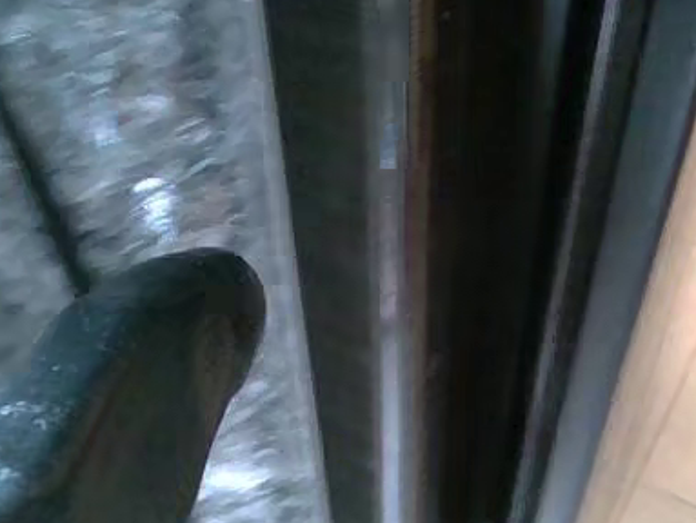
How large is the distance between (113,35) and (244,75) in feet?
0.059

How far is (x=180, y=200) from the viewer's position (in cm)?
12.3

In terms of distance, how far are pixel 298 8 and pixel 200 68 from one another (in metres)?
0.019

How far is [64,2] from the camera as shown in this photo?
4.09 inches

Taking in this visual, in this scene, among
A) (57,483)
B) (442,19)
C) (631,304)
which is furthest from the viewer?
(631,304)

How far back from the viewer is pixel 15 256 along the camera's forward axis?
0.132 m

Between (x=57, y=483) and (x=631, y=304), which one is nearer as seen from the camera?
(x=57, y=483)

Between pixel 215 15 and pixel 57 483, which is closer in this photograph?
pixel 57 483

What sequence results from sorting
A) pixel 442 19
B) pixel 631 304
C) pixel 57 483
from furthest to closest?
pixel 631 304
pixel 442 19
pixel 57 483

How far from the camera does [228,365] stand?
0.297 ft

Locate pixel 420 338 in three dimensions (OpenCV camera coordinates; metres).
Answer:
(0.014, 0.015, 0.140)

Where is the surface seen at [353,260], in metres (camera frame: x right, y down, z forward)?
(0.001, 0.000, 0.122)

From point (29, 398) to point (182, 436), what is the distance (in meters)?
0.017

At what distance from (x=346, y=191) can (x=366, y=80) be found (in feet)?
0.059

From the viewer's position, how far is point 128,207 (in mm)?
123

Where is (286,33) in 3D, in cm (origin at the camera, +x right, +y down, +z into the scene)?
(-0.8, -3.0, 10.0)

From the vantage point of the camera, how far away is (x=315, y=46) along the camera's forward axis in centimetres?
10.1

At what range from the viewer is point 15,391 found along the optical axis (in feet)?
0.216

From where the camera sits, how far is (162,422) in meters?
0.072

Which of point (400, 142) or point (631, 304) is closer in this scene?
point (400, 142)

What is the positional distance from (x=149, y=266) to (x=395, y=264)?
0.046 m

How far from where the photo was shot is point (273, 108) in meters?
0.107
